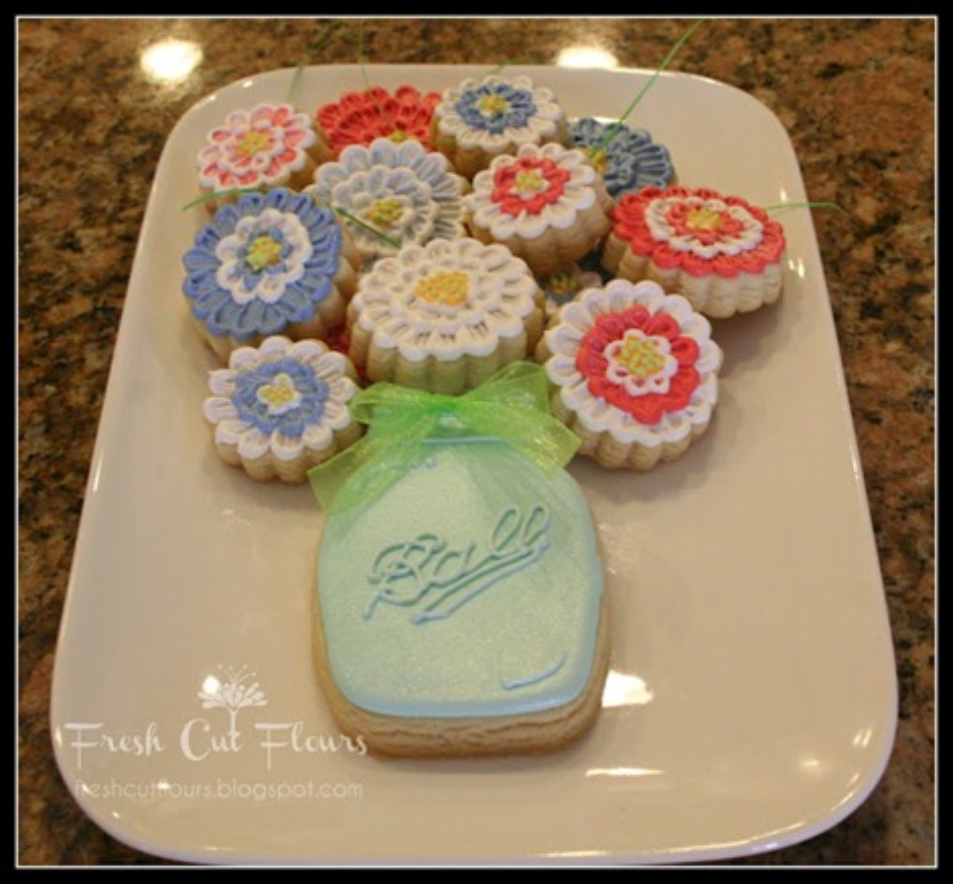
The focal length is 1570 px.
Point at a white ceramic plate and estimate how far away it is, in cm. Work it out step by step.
Location: (678, 552)
Opposite edges: (63, 643), (866, 534)
Span in the image = sqrt((866 - 63)^2 + (643 - 534)^2) = 810 px
True span: about 23.9 cm
Depth = focal length * true span / span in the image = 1570 * 23.9 / 810 = 46.3 cm
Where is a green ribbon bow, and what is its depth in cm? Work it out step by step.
Location: (441, 418)
Opposite edges: (309, 471), (548, 404)
Span in the image = sqrt((548 - 309)^2 + (471 - 404)^2) = 248 px
True span: about 7.6 cm
Depth = focal length * true span / span in the image = 1570 * 7.6 / 248 = 48.1 cm
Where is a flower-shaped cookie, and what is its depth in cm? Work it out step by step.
Location: (631, 374)
Opposite edges: (601, 288), (664, 459)
Span in the image = sqrt((664 - 601)^2 + (459 - 288)^2) = 182 px
True span: about 5.6 cm
Depth = focal length * true span / span in the image = 1570 * 5.6 / 182 = 48.3 cm
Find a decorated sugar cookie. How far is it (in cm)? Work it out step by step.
Location: (461, 574)
Opposite edges: (449, 396), (469, 753)
Span in the image = sqrt((469 - 449)^2 + (753 - 396)^2) = 358 px
True span: about 10.3 cm
Depth = focal length * true span / span in the image = 1570 * 10.3 / 358 = 45.2 cm
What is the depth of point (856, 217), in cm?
59.9
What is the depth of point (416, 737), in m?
0.44
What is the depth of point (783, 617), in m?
0.46
